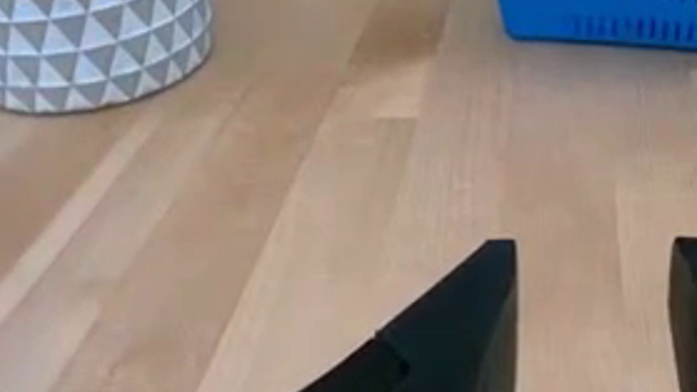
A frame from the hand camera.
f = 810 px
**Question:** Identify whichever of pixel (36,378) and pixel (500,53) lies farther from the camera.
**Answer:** Pixel (500,53) sits farther back.

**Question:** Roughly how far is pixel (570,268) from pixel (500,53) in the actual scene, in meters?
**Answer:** Best guess: 0.180 m.

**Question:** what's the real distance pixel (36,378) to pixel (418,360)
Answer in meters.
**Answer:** It comes to 0.256 m.

